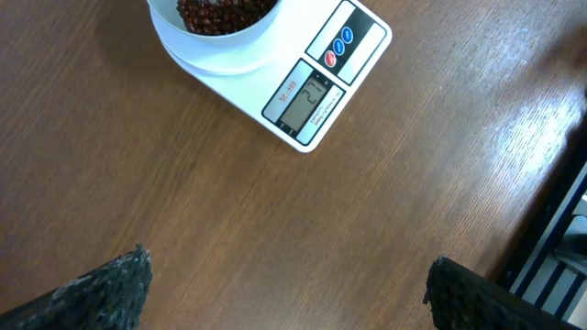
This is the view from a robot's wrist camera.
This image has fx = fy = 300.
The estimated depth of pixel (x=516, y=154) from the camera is 30 cm.
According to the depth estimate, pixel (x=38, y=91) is 32 cm from the camera.
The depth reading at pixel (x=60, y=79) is 32 cm.
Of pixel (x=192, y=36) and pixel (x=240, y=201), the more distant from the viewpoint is pixel (x=240, y=201).
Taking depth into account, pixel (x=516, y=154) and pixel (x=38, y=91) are 51 cm apart.
